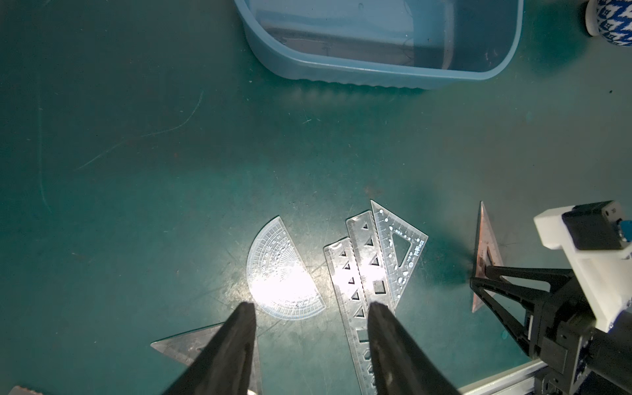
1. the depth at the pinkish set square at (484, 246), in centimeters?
28.8 cm
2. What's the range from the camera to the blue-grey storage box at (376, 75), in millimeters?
168 mm
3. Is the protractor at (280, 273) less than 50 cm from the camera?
yes
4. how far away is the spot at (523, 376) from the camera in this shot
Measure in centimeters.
33.0 cm
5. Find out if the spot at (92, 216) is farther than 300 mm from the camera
no
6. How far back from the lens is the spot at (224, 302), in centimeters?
20.5 cm
